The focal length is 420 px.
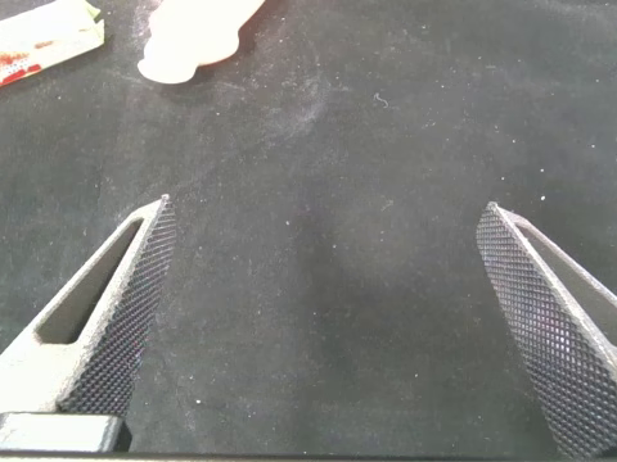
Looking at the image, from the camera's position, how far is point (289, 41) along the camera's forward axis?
0.255 meters

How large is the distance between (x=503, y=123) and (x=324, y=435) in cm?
18.5

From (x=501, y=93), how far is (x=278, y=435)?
0.709 feet

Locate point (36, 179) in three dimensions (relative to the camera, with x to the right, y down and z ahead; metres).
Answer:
(-0.139, -0.027, 0.208)

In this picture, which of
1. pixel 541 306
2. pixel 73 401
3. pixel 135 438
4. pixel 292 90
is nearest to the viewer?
pixel 73 401

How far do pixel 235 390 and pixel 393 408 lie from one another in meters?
0.064

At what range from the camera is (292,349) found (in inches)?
6.93

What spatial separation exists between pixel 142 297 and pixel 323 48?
20.7cm

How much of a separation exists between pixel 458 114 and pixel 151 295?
0.197 meters

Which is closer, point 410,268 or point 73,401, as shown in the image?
point 73,401

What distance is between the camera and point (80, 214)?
0.657 feet

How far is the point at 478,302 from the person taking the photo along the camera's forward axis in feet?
0.616

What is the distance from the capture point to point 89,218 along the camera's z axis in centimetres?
19.9

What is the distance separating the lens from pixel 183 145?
0.220 m

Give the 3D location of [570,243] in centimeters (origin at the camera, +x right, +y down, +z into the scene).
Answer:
(12.5, 0.6, 20.2)

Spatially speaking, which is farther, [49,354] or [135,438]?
[135,438]

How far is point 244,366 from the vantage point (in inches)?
6.79

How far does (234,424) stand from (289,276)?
65mm

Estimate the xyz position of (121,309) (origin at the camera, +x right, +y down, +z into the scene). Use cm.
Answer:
(-3.9, 1.6, 8.5)

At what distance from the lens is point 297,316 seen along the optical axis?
0.183 m

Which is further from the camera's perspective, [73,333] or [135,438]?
[135,438]

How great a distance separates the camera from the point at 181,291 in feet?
0.608

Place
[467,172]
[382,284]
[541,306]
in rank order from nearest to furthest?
1. [541,306]
2. [382,284]
3. [467,172]
